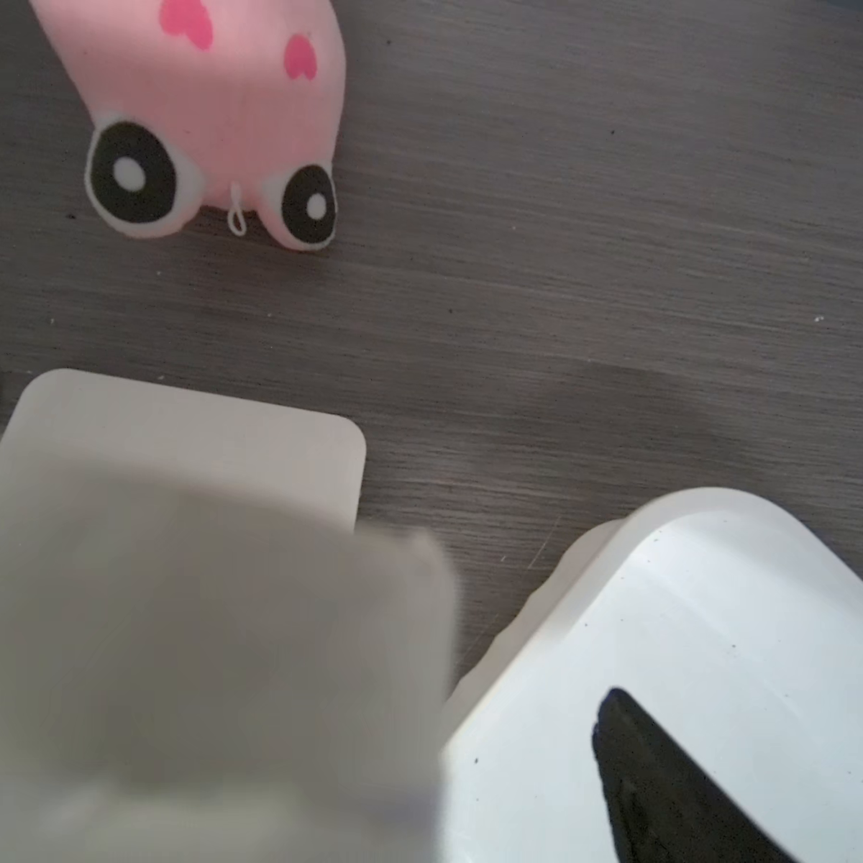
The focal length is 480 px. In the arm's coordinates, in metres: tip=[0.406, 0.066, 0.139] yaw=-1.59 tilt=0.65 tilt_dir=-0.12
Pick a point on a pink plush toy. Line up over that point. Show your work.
Pink plush toy: pixel (211, 82)
Going straight down, the gripper lands at: (409, 611)
Offset right in the image ~ -0.070 m
Offset up in the image ~ 0.168 m
Image right, in the arm's axes = (cos(yaw), sin(yaw)) = (cos(-1.59), sin(-1.59)) = (-0.019, -1.000)
Image up, in the arm's axes = (-sin(yaw), cos(yaw)) = (1.000, -0.019)
Move = offset right * image right + offset up * image up = -0.070 * (-0.019, -1.000) + 0.168 * (1.000, -0.019) = (0.169, 0.067) m
Target = tip + move = (0.406, 0.066) + (0.169, 0.067) = (0.575, 0.133) m
Length of the move = sqrt(0.169**2 + 0.067**2) = 0.182 m
Already lined up (within 0.02 m)? 0.182 >= 0.02, so no
